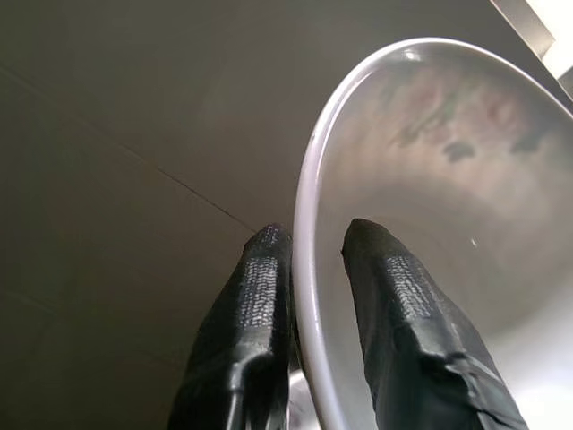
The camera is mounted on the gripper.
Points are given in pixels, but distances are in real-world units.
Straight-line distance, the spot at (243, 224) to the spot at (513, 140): 24 cm.
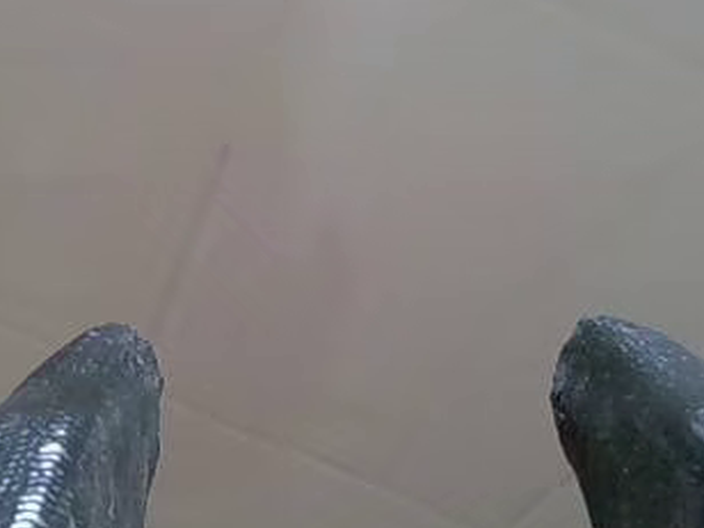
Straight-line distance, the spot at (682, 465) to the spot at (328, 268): 31 cm.
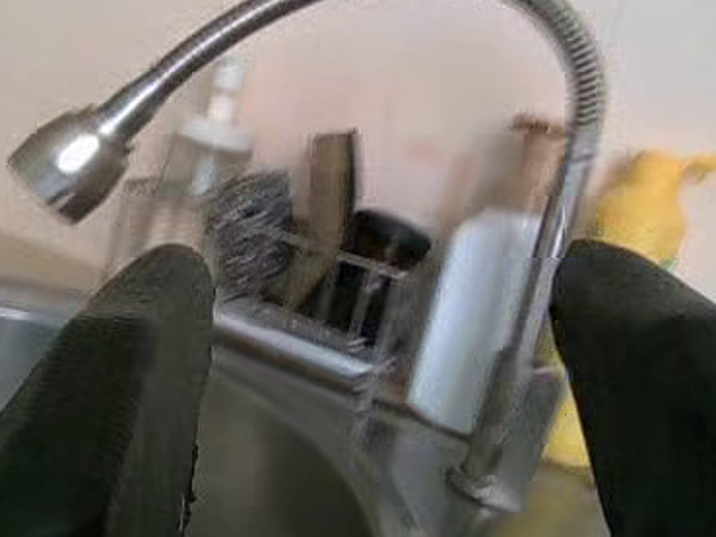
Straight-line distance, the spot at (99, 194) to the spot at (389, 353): 21 cm.
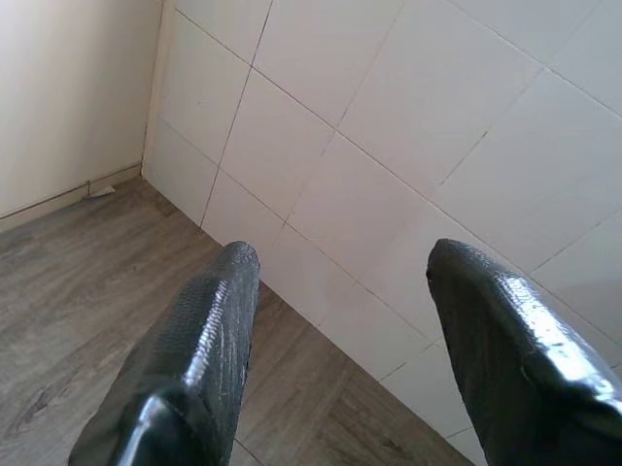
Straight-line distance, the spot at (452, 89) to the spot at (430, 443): 76 cm.
